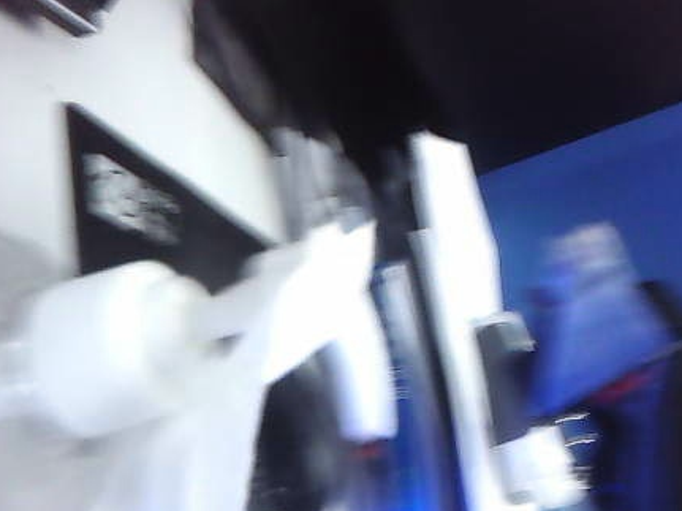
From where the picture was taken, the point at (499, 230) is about 81 centimetres away.
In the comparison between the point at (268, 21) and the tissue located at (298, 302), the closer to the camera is the tissue located at (298, 302).
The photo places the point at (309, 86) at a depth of 65 centimetres.
